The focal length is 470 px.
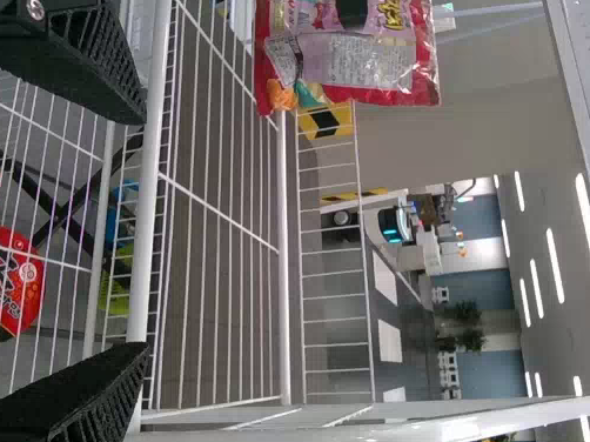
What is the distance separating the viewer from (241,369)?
1.405ft

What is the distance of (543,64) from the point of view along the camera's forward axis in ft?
5.030

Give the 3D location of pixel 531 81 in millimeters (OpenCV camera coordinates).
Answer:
(809, -478, 1533)

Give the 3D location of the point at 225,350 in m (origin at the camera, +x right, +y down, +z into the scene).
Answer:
(-0.060, 0.113, 0.406)

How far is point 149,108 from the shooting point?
1.130 ft

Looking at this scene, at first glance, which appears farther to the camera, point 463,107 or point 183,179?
point 463,107

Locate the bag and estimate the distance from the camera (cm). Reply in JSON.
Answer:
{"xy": [352, 59], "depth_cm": 51.8}

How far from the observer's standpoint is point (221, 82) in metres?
0.469

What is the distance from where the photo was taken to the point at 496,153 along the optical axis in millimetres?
2024

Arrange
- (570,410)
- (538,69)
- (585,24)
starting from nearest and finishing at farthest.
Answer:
(570,410), (585,24), (538,69)

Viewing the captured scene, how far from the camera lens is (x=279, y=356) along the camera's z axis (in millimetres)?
516

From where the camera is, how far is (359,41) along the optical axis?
0.517m

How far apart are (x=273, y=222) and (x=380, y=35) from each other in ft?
0.807

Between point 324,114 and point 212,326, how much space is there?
1511 millimetres

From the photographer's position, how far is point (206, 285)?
1.281 ft

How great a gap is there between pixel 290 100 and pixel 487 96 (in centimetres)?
129.7

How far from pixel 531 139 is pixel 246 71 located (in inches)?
68.12
